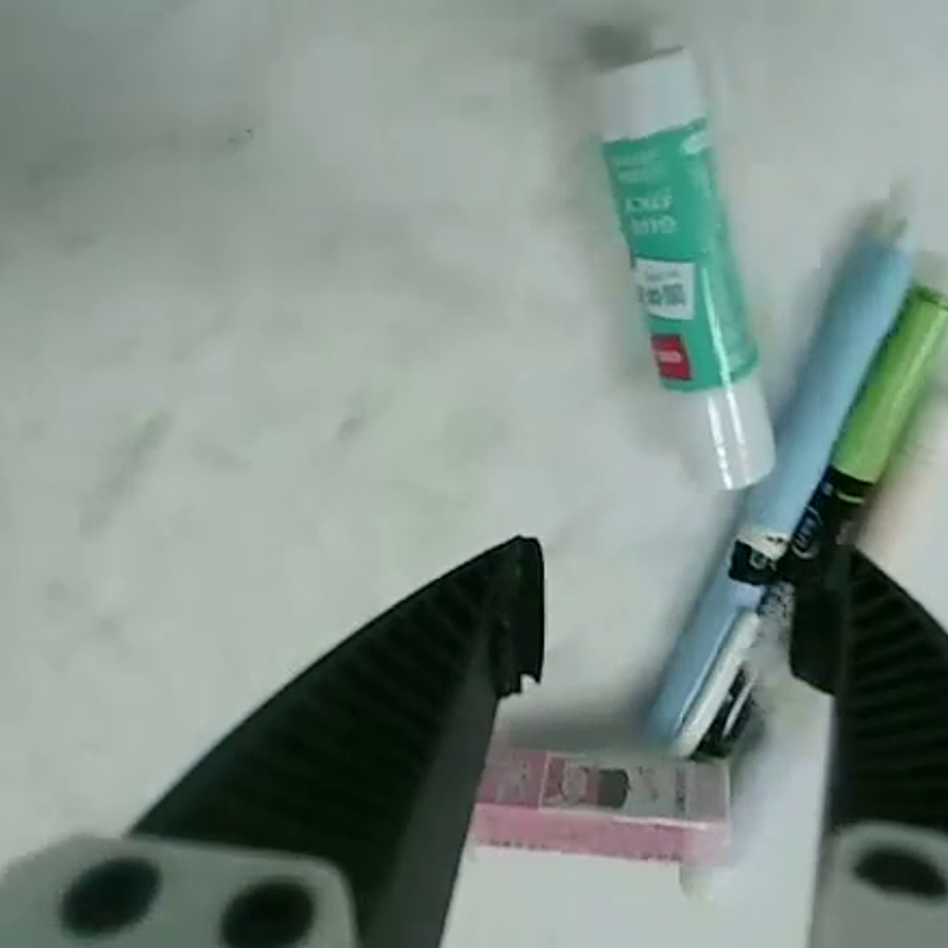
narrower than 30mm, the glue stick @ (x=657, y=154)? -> Yes.
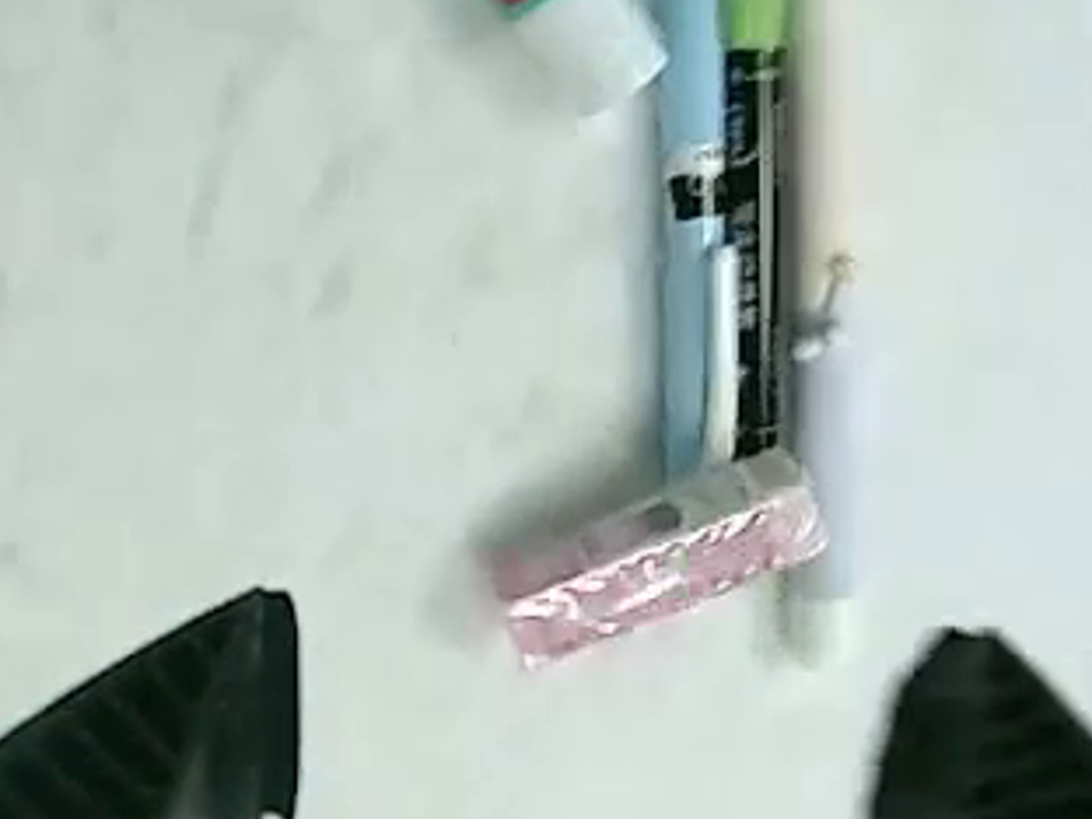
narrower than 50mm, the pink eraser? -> Yes.
